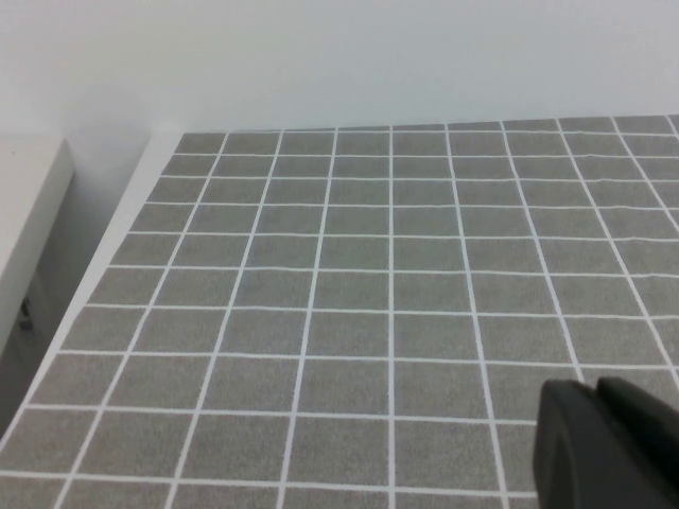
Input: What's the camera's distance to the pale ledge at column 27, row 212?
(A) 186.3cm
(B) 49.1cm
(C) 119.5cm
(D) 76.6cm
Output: (B)
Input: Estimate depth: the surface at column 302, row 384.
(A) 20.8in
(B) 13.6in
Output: (B)
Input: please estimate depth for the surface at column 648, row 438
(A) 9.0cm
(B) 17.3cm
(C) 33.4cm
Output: (A)
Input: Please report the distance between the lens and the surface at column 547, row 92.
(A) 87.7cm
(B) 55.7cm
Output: (B)
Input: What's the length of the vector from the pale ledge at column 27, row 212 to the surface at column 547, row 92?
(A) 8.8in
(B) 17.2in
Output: (B)
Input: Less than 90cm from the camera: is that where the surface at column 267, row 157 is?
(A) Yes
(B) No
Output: (A)
